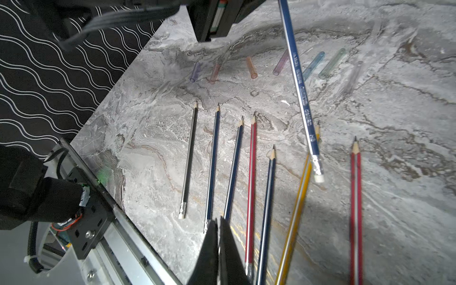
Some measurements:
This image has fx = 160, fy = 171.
The bare-tipped red pencil at x=355, y=221 lies ahead of the gripper tips, along the gripper axis, by 3 cm.
The approach-axis offset between the TCP and the blue pencil at x=295, y=70 is 7 cm.
Laterally, the blue pencil at x=295, y=70 lies away from the gripper tips by 6 cm right.
